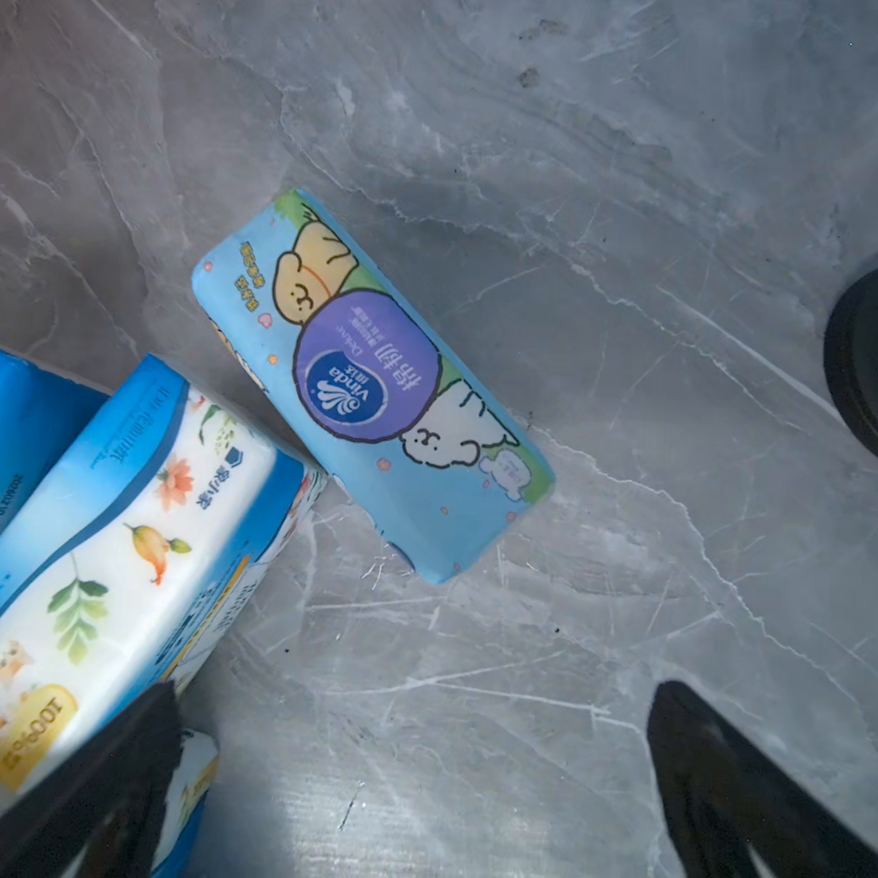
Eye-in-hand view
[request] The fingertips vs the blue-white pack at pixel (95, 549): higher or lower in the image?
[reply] lower
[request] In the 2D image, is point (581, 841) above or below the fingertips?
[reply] below
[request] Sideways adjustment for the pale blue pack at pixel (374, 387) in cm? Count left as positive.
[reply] 1.6
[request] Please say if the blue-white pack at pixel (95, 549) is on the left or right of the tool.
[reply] left
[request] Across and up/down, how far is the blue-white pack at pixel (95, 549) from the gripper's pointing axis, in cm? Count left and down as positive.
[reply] [11.2, 2.2]
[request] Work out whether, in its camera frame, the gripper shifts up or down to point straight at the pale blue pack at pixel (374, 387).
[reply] up
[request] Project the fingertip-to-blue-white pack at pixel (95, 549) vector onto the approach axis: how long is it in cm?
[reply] 7.1
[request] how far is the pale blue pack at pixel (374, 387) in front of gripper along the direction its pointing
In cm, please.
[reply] 9.2
